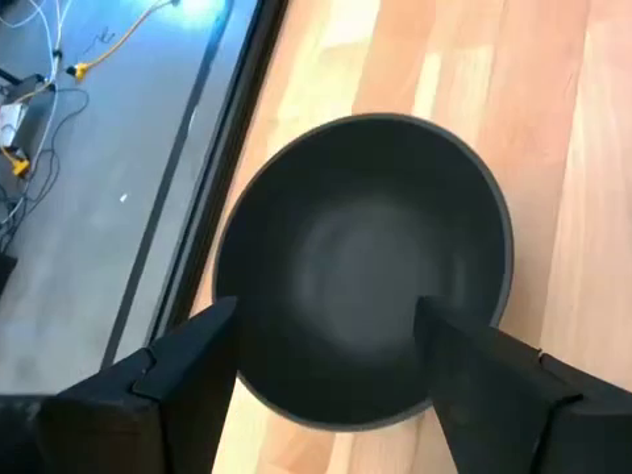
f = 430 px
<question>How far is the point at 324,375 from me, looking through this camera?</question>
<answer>Roughly 221mm.</answer>
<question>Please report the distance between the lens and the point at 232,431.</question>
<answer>Roughly 280mm.</answer>
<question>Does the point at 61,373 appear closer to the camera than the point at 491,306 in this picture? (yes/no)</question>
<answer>No.</answer>
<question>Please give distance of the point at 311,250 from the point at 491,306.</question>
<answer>Roughly 116mm.</answer>
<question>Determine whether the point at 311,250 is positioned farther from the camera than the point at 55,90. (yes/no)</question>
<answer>No.</answer>
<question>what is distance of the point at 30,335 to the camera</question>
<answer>Roughly 1956mm.</answer>
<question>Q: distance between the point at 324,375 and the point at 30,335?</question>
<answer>Roughly 2251mm.</answer>
